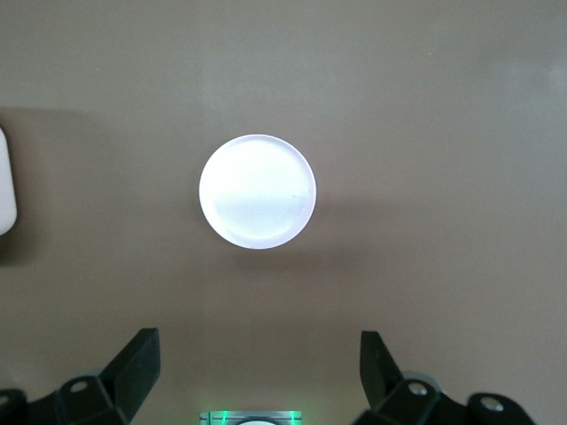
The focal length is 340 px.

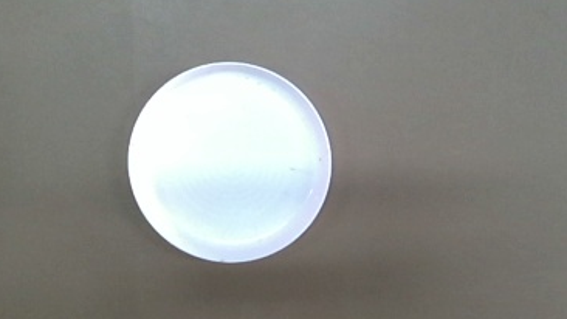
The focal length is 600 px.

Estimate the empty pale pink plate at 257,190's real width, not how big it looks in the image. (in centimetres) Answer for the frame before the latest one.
18.6
